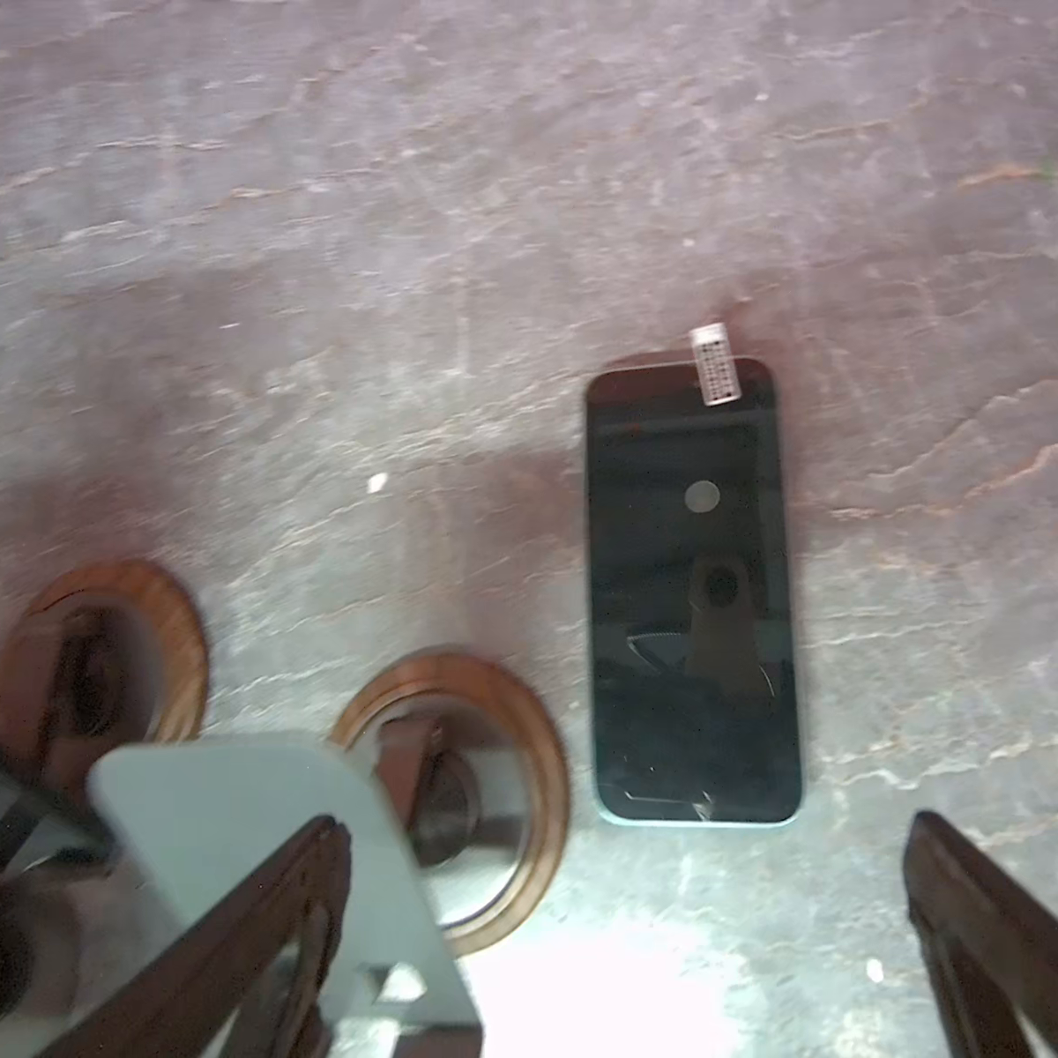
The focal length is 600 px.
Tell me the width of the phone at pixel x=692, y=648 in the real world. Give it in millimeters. 67
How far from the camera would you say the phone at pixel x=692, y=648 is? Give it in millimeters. 201
